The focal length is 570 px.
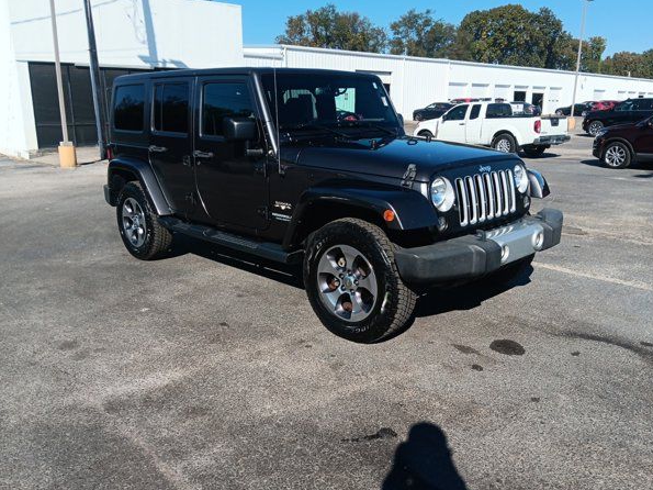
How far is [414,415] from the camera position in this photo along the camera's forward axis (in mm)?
3262

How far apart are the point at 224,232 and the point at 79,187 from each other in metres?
8.61

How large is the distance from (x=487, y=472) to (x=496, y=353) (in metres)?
1.45

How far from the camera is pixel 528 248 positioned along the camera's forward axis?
432cm

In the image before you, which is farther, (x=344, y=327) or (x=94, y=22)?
(x=94, y=22)

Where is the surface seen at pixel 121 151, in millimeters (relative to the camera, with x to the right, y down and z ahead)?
(-2378, -1088, 6614)

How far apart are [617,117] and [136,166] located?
22815 millimetres

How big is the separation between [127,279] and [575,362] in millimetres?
4289

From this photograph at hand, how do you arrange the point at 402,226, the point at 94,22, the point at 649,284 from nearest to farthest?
the point at 402,226, the point at 649,284, the point at 94,22

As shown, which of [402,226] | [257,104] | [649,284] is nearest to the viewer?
[402,226]

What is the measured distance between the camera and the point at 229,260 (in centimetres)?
653

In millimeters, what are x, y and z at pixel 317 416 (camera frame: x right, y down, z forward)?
(-50, 986, 3266)

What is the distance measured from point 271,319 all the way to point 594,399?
2485mm

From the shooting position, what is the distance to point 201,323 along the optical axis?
15.4 ft

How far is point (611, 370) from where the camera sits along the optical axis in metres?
3.82

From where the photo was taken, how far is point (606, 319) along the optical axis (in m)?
4.77

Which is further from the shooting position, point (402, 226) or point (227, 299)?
point (227, 299)

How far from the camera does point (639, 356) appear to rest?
4056mm

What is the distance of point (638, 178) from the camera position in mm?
12992

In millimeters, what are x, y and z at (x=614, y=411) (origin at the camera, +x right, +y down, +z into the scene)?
(1674, 968, 3295)

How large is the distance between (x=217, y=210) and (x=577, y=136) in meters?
27.6

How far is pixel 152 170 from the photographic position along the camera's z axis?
612cm

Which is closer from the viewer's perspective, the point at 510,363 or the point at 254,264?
the point at 510,363
